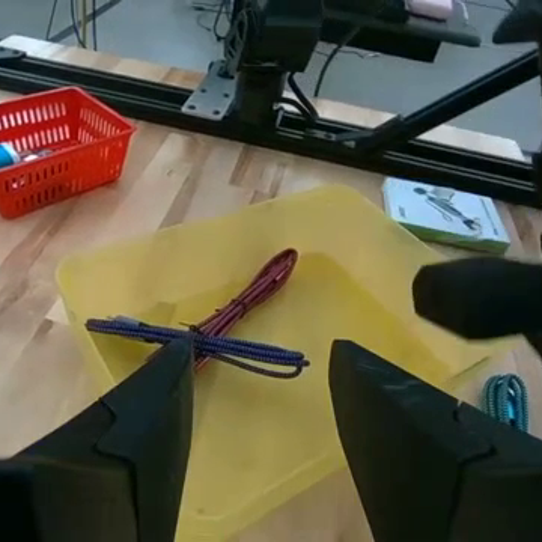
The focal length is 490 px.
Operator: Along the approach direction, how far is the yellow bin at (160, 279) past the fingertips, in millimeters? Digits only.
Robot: 256
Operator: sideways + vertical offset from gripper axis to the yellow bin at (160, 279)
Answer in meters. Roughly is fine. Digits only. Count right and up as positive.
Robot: (-0.06, -0.08)
